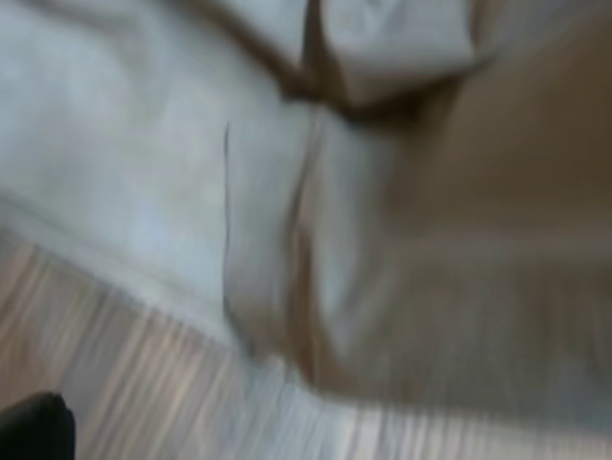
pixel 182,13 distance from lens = 7.4 inches
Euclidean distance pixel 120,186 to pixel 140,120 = 0.8 inches
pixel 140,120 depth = 7.1 inches
